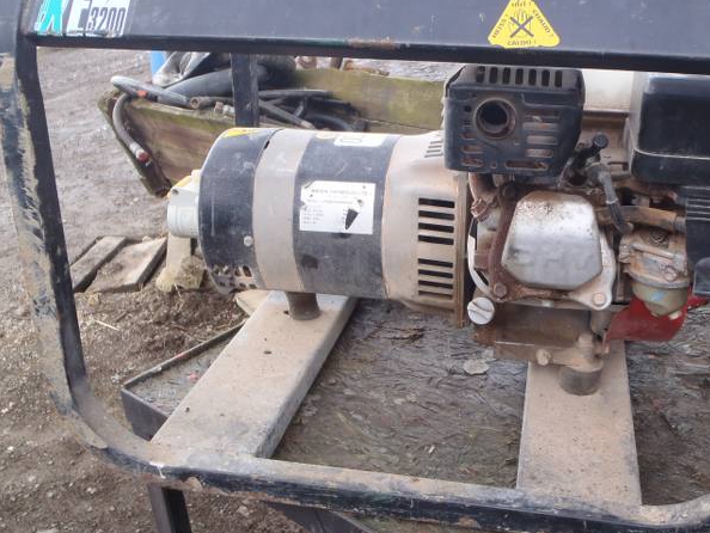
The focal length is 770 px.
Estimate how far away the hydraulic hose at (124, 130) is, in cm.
147.0
